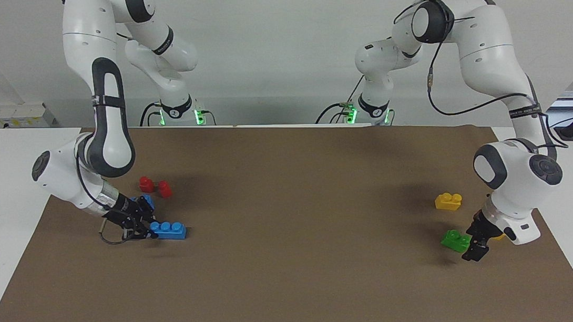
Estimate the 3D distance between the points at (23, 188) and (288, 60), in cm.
129.7
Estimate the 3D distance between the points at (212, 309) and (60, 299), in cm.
40.5
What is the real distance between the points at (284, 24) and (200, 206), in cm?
103.8
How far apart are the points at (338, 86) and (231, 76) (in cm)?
61.5
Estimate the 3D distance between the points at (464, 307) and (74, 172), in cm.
102.4
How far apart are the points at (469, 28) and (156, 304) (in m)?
1.03
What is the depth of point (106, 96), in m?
0.70
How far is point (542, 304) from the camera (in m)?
0.87
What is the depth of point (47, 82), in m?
1.76
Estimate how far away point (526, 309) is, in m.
0.86
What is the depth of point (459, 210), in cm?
103.0
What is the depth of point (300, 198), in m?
1.05
